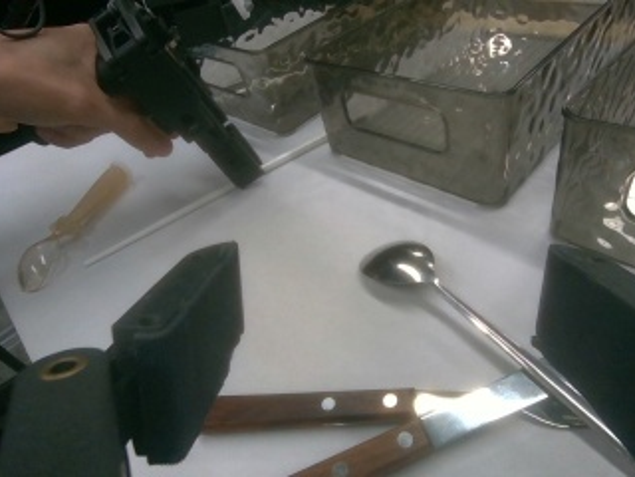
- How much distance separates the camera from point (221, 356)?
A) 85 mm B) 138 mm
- A
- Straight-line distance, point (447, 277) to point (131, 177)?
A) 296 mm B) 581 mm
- A
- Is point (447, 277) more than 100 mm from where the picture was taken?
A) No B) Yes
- B
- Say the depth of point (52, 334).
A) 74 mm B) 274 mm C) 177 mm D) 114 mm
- B
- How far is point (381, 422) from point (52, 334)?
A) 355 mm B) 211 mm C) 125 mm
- B
